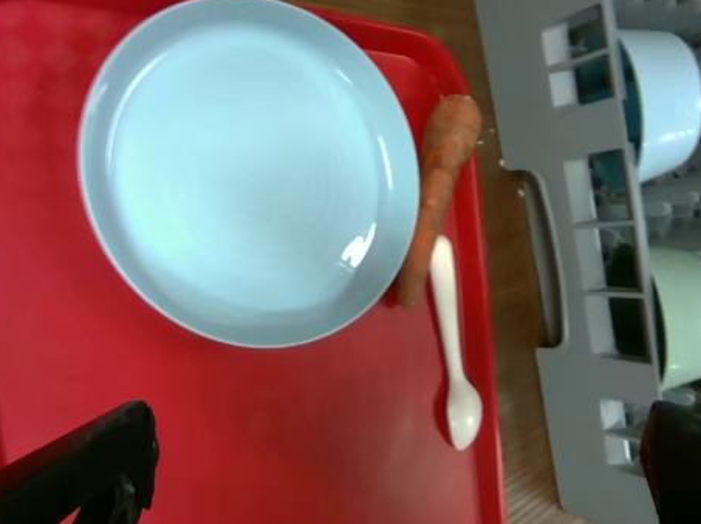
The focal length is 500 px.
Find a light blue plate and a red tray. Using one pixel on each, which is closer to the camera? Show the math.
Light blue plate: at (242, 166), depth ≈ 27.2 cm
Red tray: at (0, 280), depth ≈ 21.2 cm
Comparison: 21.2 < 27.2
Closer to the camera: red tray
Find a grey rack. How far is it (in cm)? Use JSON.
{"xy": [526, 95], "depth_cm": 37.6}
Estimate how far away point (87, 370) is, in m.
0.231
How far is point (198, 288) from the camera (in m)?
0.257
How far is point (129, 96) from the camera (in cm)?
23.8
